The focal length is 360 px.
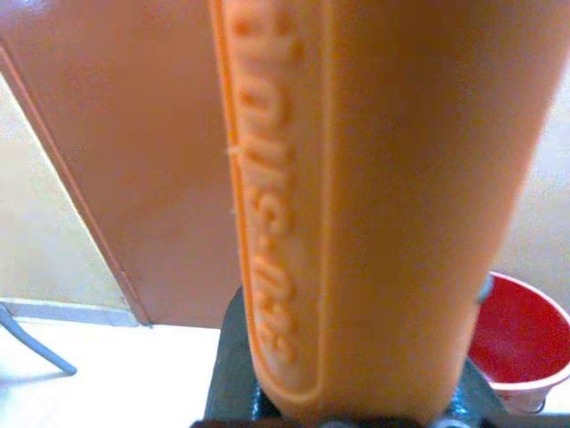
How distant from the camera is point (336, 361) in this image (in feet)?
0.199

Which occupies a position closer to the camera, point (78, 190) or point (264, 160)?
point (264, 160)

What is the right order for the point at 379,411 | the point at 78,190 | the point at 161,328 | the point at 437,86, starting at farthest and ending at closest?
the point at 161,328
the point at 78,190
the point at 379,411
the point at 437,86

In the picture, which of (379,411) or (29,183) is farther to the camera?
(29,183)

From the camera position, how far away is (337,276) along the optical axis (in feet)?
0.177

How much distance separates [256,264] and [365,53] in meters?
0.038

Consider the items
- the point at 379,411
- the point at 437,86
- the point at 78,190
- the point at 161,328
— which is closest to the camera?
the point at 437,86

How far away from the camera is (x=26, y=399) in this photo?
35.62 inches

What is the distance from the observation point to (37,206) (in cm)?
88.9

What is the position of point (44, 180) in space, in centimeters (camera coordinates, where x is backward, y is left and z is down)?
(-83.7, 58.4, -8.2)

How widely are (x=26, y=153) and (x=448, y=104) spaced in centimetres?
98.8

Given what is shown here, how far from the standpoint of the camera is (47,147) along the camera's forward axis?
0.775m

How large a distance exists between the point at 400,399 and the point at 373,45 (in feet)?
0.188

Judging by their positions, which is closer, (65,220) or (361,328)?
(361,328)

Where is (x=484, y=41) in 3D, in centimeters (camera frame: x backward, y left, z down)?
(-4.0, -2.2, -2.0)

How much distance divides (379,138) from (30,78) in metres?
0.863

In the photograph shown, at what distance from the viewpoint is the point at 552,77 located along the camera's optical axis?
0.046 m

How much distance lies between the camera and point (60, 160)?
78.7 cm

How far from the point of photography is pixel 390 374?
0.198ft

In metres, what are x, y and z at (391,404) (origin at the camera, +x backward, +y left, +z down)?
(-0.063, -0.018, 0.034)

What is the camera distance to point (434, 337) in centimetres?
5.8

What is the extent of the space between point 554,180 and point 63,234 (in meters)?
1.081
